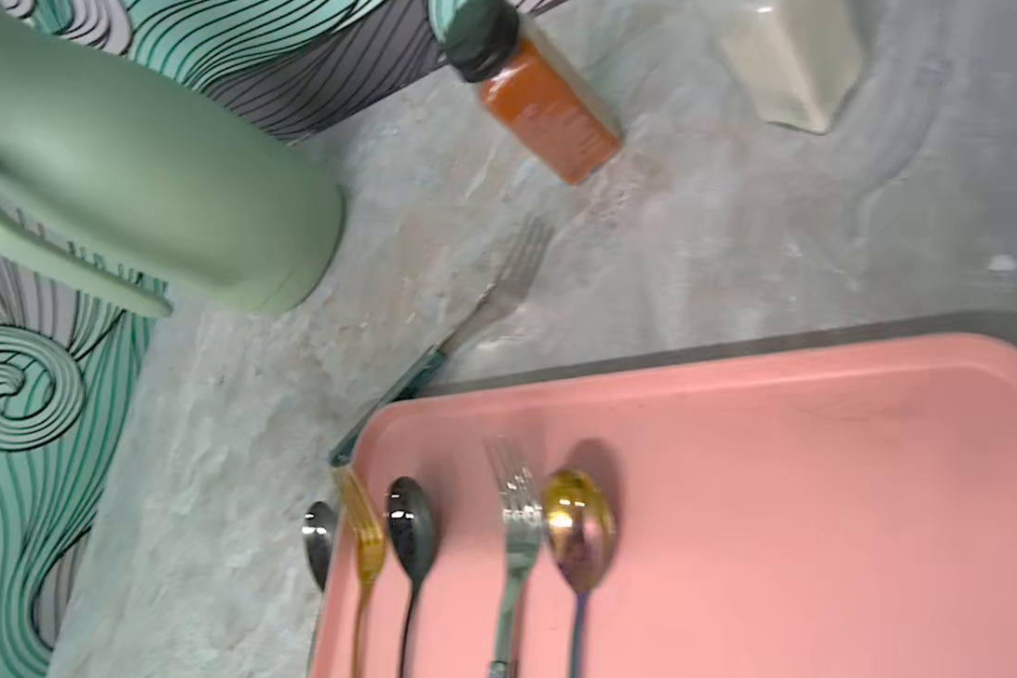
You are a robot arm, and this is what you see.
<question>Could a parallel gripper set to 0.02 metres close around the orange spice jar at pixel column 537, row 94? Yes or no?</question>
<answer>No.</answer>
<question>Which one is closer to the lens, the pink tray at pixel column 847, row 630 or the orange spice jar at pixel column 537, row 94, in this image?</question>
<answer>The pink tray.</answer>
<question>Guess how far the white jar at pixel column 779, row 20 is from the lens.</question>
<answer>0.252 metres.</answer>
